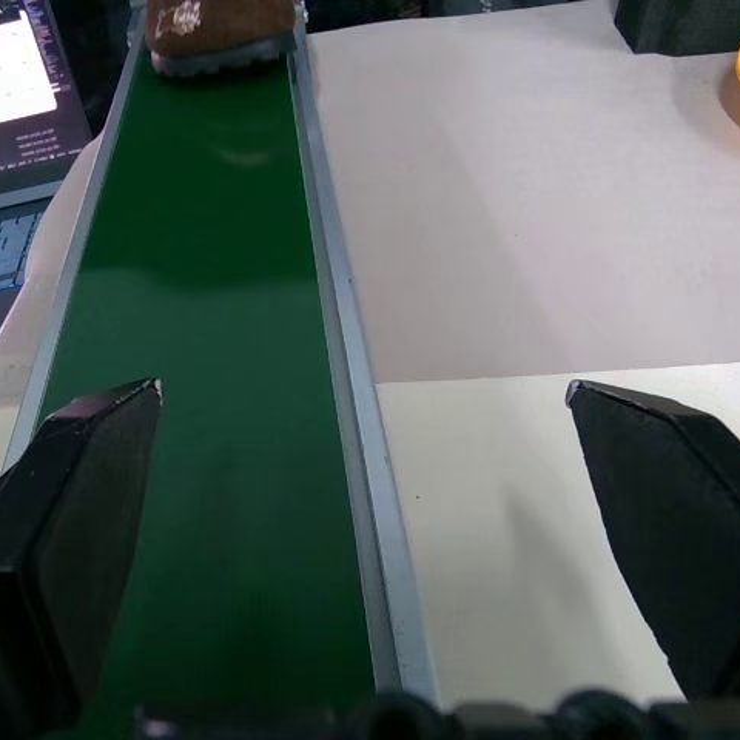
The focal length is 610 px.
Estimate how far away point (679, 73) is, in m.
0.36
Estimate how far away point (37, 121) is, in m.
0.47
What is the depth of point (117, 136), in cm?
26.9
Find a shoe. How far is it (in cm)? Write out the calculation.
Pixel: (218, 26)
Edge pixels: (145, 38), (289, 38)
Size in the image = 289 - 145 = 144 px
Actual size ≈ 7.3 cm
Depth = focal length * actual size / size in the image = 610 * 7.3 / 144 = 30.9 cm
